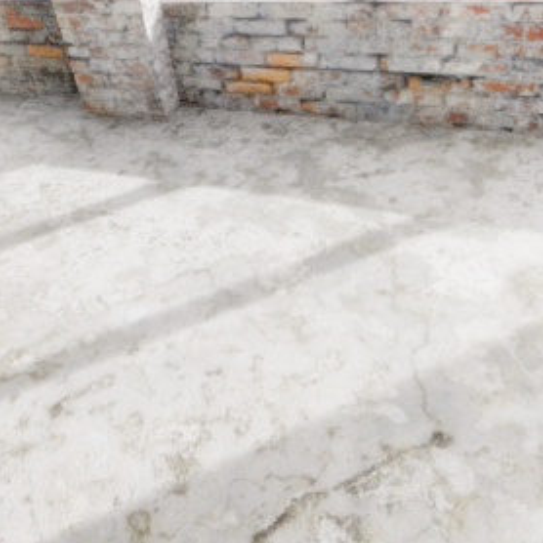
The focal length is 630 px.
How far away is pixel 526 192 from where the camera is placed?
9.57ft

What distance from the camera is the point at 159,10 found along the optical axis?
3350mm

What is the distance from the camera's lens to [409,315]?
247 centimetres

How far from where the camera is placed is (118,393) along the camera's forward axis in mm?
2324

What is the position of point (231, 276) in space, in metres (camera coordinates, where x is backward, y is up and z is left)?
(-2.70, 0.00, 0.18)

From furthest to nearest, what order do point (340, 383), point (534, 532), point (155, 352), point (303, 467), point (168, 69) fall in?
1. point (168, 69)
2. point (155, 352)
3. point (340, 383)
4. point (303, 467)
5. point (534, 532)

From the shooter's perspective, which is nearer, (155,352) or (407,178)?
(155,352)

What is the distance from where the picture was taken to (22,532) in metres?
2.00

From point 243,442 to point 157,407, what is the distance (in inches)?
13.2

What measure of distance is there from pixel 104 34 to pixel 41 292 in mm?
1590

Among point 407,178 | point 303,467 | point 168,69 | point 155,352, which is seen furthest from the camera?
point 168,69

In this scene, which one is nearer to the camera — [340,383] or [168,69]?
[340,383]

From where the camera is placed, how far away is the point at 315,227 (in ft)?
9.42

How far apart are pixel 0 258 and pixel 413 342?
1889 mm

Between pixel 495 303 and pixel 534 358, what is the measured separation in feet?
0.84

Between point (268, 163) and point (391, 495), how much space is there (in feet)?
5.87

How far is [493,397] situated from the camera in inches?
86.8

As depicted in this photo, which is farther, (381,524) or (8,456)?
(8,456)

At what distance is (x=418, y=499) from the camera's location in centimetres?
199

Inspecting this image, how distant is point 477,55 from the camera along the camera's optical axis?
119 inches

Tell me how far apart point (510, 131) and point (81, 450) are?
2520 millimetres

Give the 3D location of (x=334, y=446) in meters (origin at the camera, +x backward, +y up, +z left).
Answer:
(-2.12, -0.52, -0.19)

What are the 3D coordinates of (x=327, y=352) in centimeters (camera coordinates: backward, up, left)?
(-238, -27, -19)
